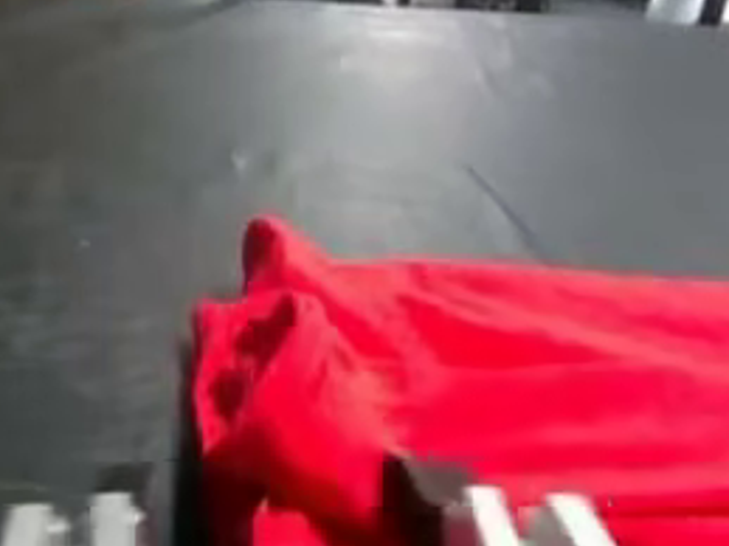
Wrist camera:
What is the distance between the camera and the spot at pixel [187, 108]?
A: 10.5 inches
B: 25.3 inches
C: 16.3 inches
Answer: C
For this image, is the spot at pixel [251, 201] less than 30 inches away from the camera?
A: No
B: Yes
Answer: B
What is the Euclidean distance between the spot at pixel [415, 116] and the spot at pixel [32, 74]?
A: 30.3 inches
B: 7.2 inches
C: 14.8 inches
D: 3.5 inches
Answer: B
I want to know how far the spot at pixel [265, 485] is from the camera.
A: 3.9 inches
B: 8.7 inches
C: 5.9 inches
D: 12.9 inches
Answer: B
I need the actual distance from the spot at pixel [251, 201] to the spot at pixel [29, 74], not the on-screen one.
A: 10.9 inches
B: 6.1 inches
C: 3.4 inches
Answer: B
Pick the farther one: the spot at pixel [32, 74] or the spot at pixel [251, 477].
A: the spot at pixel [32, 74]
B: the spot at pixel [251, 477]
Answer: A
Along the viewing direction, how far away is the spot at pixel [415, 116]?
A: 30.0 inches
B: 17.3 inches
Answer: B
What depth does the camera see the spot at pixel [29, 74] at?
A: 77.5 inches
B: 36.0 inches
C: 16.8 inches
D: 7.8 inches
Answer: C
